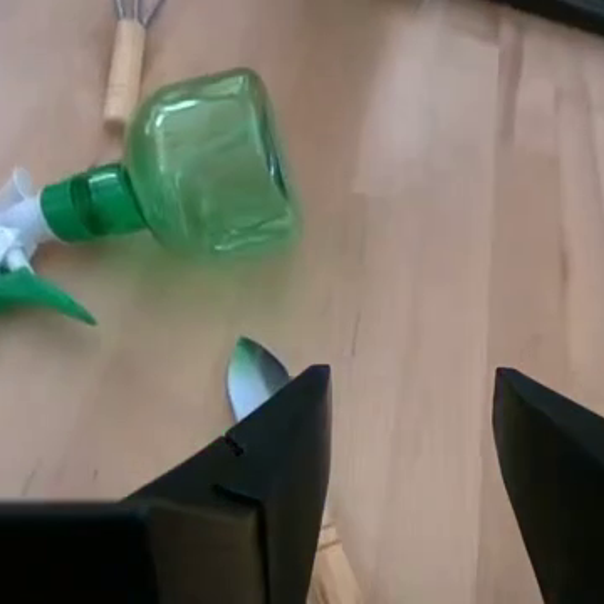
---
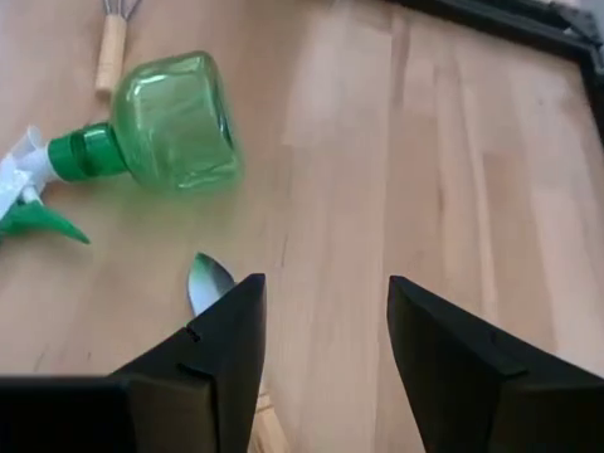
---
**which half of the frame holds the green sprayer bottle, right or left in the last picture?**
Left

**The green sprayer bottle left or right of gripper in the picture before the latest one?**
Left

